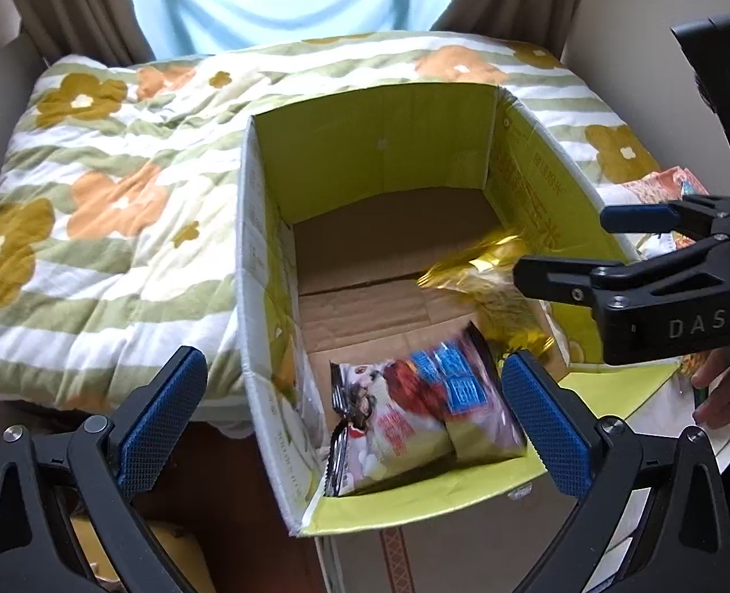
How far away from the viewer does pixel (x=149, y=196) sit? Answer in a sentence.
I'd say 621 millimeters.

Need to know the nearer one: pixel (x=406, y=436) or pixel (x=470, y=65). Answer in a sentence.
It looks like pixel (x=406, y=436) is nearer.

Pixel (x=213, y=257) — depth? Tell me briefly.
Approximately 547 millimeters.

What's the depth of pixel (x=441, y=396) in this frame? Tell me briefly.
About 204 millimeters from the camera.

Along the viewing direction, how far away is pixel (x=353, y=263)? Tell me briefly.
Close to 339 millimeters.

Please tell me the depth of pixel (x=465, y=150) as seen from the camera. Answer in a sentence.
It's roughly 343 millimeters from the lens.

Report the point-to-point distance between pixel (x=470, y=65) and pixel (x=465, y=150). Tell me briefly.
Around 811 millimeters.

